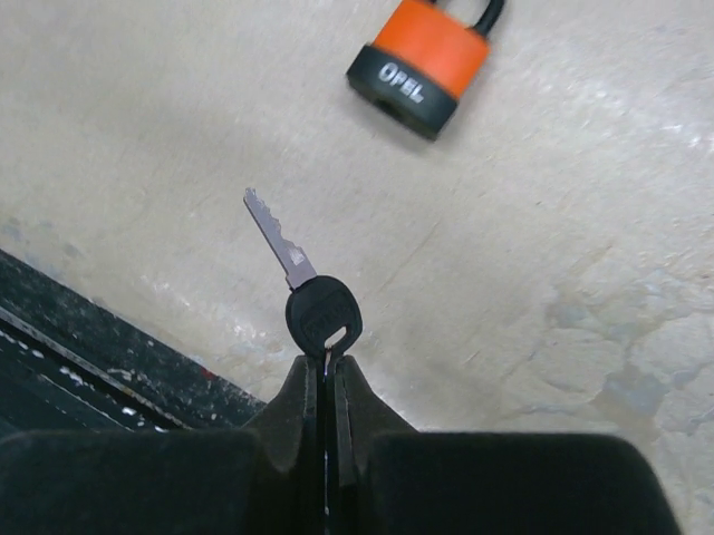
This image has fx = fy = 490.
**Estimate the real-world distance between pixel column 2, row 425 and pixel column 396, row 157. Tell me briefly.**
Somewhere around 24.5 centimetres.

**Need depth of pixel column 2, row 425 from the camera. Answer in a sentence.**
Its depth is about 24.3 centimetres.

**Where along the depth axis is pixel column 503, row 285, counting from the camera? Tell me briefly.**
21.6 centimetres, roughly.

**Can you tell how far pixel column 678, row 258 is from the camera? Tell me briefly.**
Approximately 20.8 centimetres.

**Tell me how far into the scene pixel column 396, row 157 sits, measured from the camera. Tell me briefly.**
21.9 centimetres.

